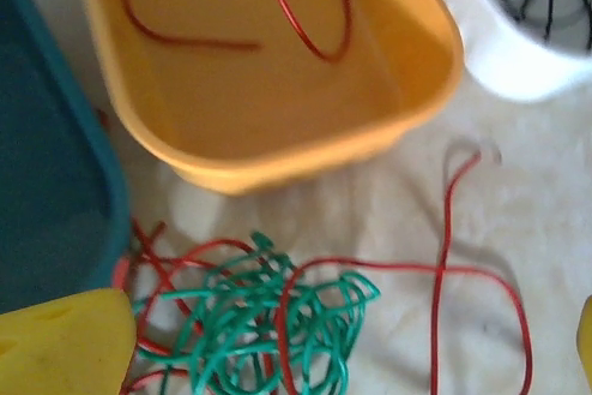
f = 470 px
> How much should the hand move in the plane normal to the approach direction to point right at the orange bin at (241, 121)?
It's 0.063 m to the left and 0.032 m down.
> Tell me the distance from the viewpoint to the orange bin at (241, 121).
It's about 0.261 m away.
